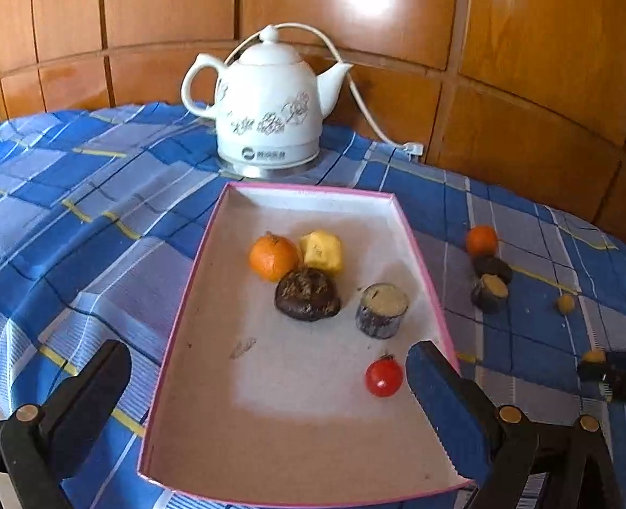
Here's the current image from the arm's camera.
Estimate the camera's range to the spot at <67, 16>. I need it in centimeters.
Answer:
From the lens, the spot at <67, 16> is about 52.0 cm away.
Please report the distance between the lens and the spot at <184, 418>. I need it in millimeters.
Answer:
From the viewpoint of this photo, the spot at <184, 418> is 180 mm away.
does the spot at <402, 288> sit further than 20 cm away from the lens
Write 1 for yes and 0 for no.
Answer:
1
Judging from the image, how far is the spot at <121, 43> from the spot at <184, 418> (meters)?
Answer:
Between the spot at <121, 43> and the spot at <184, 418>, the distance is 0.800 m.
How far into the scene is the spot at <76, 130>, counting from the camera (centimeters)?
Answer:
The distance between the lens and the spot at <76, 130> is 54.6 cm.
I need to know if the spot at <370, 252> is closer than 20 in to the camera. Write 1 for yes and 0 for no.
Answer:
1
